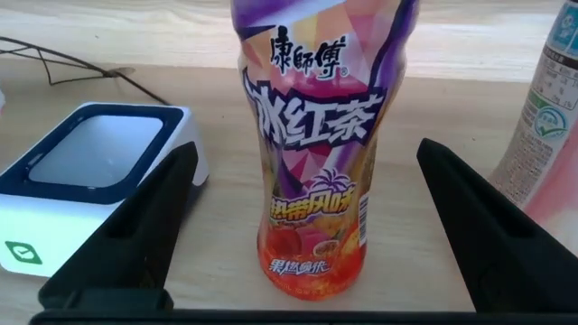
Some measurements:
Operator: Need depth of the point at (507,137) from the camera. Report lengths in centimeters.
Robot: 30.9
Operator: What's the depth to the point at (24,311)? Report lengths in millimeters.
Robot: 174
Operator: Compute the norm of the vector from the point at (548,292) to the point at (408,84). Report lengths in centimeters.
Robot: 38.6
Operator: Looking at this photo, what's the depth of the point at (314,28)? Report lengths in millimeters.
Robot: 80
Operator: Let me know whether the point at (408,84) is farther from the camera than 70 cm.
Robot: No.
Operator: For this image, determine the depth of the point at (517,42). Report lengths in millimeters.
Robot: 379
